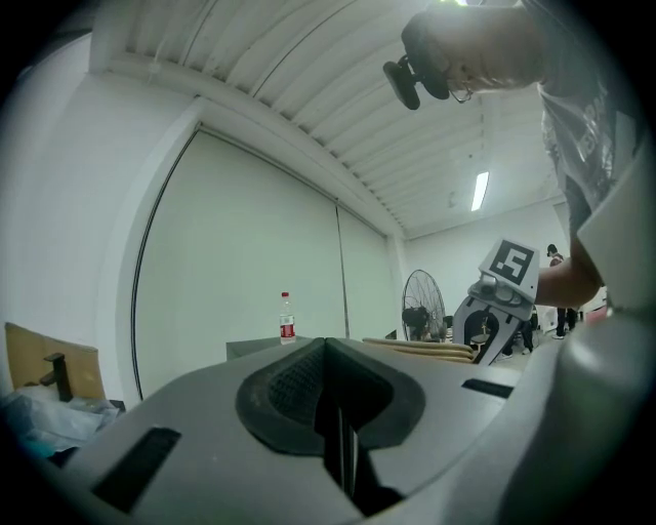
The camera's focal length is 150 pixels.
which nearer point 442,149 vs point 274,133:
point 274,133
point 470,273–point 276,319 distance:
12.9ft
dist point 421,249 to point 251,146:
12.8ft
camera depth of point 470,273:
8.9ft
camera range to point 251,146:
3.8ft
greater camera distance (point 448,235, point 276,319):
point 448,235
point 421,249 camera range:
11.4ft
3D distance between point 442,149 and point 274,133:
6.6ft
